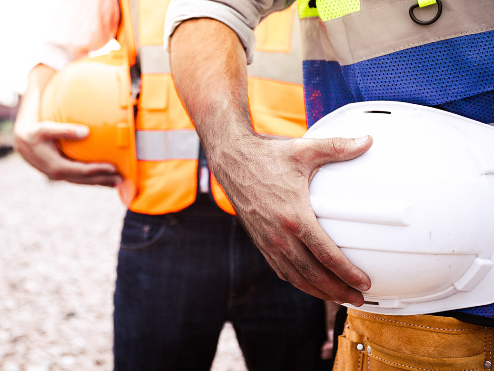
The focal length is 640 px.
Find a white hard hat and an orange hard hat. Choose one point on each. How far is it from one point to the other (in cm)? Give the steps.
White hard hat: pixel (429, 207), depth ≈ 62.0 cm
Orange hard hat: pixel (97, 112), depth ≈ 108.0 cm
Gap in the image plane ≈ 47.7 cm
Depth gap = 108.0 − 62.0 = 46.0 cm
Total distance = √(gap in the image plane² + depth gap²) = √(47.7² + 46.0²) = 66.3 cm
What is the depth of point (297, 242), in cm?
63.2
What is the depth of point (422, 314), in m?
0.686
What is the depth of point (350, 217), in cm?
62.8
